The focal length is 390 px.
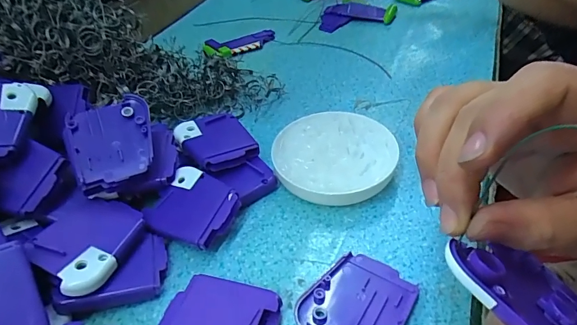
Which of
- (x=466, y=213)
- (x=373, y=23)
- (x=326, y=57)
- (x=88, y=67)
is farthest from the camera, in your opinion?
(x=373, y=23)

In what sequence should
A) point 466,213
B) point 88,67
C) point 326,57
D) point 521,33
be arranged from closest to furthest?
point 466,213, point 88,67, point 326,57, point 521,33

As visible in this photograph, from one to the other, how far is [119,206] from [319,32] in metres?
0.33

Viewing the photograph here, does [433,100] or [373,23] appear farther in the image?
[373,23]

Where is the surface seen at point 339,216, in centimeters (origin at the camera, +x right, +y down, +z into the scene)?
(3.5, 3.7, 26.7)

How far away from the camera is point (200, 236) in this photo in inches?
9.44

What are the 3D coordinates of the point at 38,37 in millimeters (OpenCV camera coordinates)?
(-195, -97, 303)

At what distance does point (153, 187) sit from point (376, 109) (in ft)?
0.67

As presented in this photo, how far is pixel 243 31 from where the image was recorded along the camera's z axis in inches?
19.48

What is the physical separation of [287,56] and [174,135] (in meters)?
0.20

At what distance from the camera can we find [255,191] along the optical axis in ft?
0.91

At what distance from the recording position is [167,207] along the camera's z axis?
0.26 meters

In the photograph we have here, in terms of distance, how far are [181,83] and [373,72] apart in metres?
0.19

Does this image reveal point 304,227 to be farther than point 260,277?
Yes

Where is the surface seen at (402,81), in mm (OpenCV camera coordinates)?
(113, -80, 385)

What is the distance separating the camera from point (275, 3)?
551 millimetres

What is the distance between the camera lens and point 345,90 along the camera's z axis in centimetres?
38.3

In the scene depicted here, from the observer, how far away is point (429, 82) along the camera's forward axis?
1.248ft

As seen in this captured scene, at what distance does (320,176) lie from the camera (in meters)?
0.28

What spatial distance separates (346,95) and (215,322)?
0.808 ft

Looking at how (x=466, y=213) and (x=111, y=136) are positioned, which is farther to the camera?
(x=111, y=136)

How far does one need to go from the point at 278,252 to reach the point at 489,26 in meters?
0.39

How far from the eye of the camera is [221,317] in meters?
0.21
